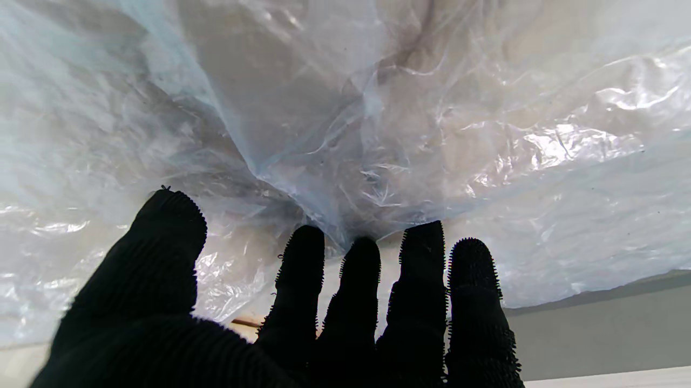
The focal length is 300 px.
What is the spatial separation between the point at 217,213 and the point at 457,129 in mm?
100

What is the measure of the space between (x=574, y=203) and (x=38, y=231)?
0.870 ft

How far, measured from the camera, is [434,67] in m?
0.082

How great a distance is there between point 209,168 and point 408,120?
0.073 meters

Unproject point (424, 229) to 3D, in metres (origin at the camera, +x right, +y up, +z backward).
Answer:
(0.039, -0.012, -0.134)

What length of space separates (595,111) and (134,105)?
14.7cm

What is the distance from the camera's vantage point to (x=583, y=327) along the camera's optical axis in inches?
11.87

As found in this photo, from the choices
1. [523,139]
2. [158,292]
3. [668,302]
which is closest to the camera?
[158,292]

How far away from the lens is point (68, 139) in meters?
0.093

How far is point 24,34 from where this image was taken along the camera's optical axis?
65mm

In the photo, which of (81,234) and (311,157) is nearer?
(311,157)

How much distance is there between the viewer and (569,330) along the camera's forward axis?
1.005ft

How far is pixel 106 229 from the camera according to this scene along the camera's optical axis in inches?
5.39

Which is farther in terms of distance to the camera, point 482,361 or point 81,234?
point 81,234

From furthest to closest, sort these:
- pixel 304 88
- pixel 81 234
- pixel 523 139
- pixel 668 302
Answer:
pixel 668 302 > pixel 81 234 > pixel 523 139 > pixel 304 88

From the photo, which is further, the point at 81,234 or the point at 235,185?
the point at 81,234

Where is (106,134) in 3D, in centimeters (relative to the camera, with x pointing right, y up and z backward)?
(-7.4, 2.2, -9.4)

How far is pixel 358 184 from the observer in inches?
4.46

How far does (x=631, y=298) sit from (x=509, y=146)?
31.9 centimetres

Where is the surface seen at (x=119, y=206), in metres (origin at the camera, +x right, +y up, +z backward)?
(-0.093, -0.001, -0.124)

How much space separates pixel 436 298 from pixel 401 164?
5.3 centimetres

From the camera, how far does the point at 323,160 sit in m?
0.103

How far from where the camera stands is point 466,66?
8.2 centimetres
